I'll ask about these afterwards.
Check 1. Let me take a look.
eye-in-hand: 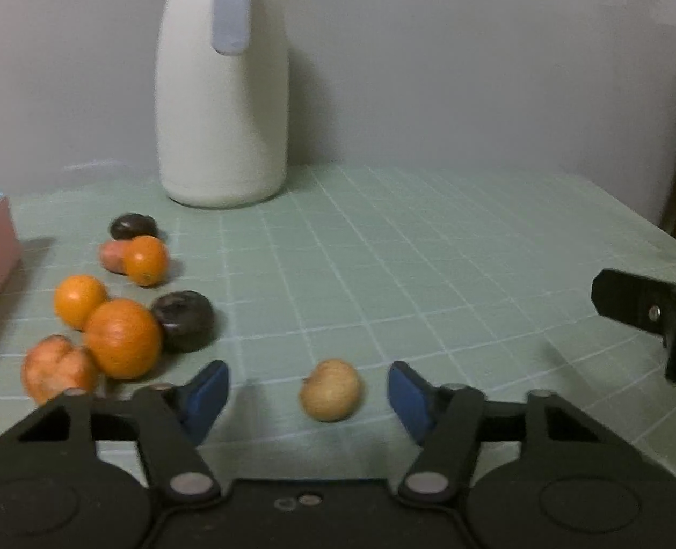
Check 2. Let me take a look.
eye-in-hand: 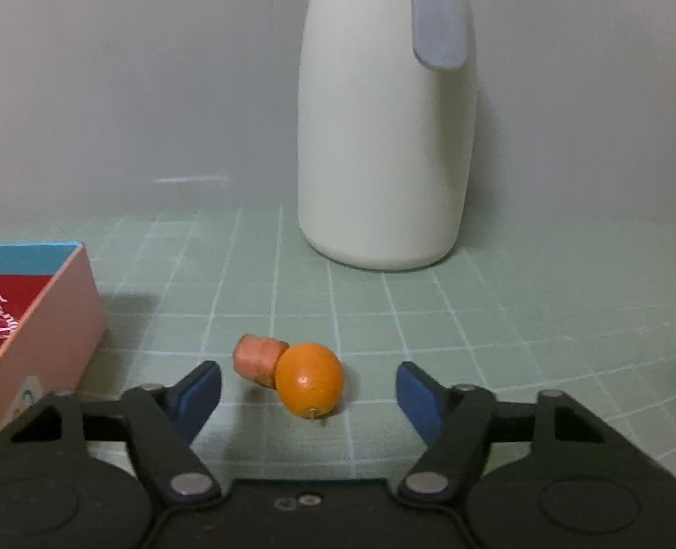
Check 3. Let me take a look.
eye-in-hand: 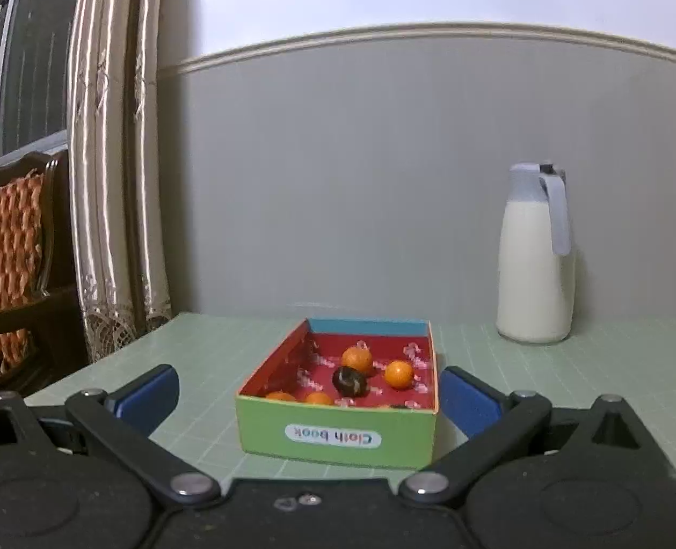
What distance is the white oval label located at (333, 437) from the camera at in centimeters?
30.1 centimeters
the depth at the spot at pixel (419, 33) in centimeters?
64.8 centimeters
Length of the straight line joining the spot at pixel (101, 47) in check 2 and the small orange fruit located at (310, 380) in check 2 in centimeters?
39.1 centimeters
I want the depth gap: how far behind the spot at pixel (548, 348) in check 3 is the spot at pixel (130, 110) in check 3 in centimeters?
16.2 centimeters
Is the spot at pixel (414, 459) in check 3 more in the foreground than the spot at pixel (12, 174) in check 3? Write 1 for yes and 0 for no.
1
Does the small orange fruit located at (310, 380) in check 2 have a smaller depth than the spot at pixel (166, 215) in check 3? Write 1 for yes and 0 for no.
1
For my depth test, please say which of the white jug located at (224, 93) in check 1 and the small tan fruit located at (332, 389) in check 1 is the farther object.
The white jug
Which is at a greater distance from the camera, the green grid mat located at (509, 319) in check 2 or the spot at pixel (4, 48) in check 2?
The spot at pixel (4, 48) in check 2
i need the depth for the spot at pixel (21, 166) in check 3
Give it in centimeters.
79.9 centimeters
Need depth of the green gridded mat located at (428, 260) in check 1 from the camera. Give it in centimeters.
30.6 centimeters
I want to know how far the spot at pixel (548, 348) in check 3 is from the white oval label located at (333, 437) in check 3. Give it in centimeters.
39.3 centimeters
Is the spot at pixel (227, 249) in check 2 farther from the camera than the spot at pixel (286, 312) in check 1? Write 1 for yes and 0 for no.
1
